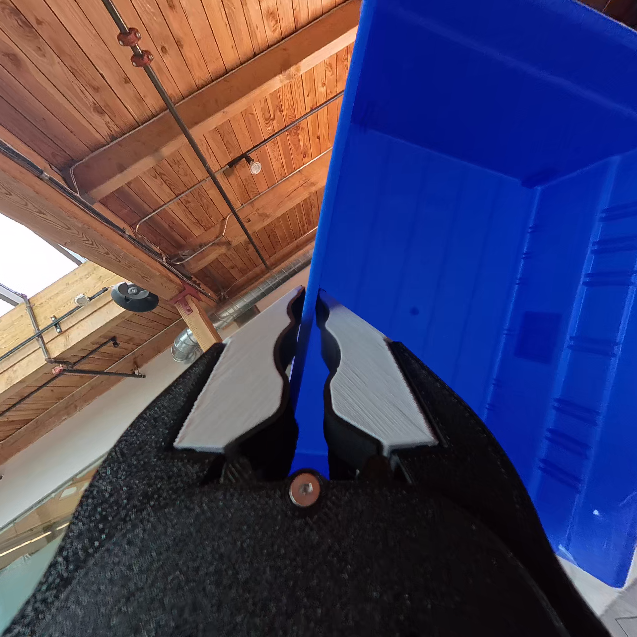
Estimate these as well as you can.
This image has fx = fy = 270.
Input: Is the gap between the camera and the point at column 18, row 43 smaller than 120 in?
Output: yes
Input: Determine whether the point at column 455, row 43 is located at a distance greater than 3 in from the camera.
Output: yes
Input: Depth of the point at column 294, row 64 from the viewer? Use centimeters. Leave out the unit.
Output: 201.3
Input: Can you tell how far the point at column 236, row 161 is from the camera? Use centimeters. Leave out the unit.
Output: 260.8
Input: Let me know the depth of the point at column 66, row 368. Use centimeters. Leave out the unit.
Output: 295.4
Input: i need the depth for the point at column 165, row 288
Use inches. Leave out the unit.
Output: 104.1
